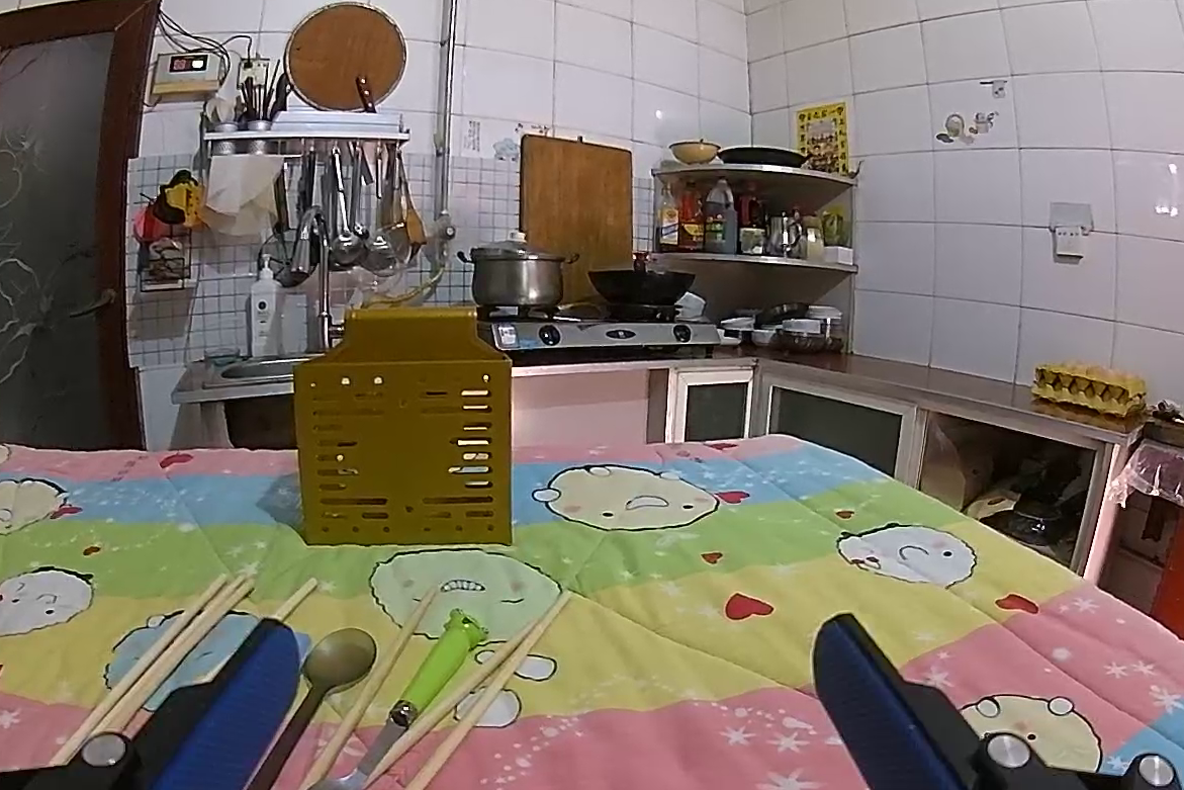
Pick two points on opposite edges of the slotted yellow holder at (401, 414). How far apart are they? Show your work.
Actual size ~ 14.9 cm
Edge pixels: (297, 427), (510, 425)
Apparent size = sqrt((510 - 297)**2 + (427 - 425)**2) = 213 px
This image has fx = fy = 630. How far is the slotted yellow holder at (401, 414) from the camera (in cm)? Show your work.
Distance = focal length * actual size / apparent size = 630 * 14.9 / 213 = 44.1 cm
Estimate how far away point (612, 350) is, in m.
1.614
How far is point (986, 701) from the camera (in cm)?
21.7
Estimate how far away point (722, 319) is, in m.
2.339
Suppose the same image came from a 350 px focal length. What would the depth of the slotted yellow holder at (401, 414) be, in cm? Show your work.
Distance = focal length * actual size / apparent size = 350 * 14.9 / 213 = 24.5 cm
